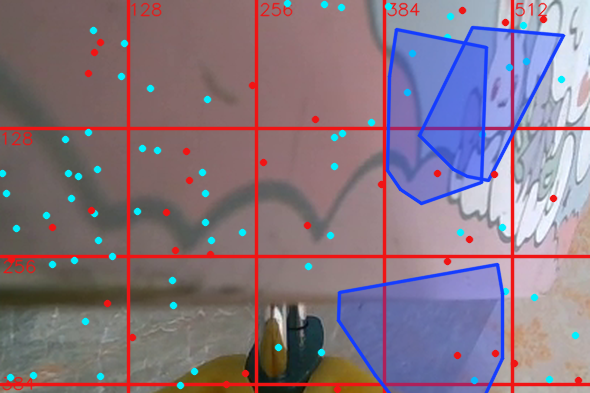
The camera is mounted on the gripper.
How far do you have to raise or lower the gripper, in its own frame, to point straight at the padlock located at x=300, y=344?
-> 1.3 centimetres up
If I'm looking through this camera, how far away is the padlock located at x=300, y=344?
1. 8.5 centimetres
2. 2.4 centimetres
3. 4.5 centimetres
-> 1. 8.5 centimetres
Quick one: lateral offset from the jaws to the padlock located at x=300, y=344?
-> 0.3 centimetres to the right
